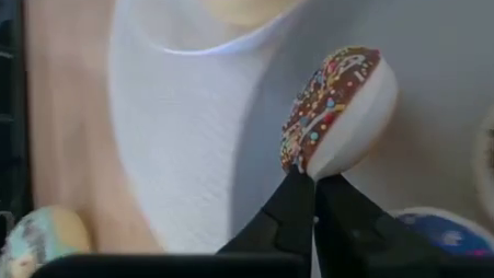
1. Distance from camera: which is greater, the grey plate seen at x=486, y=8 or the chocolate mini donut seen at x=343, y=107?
The grey plate.
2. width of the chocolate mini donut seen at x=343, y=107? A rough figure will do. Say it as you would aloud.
Four centimetres.
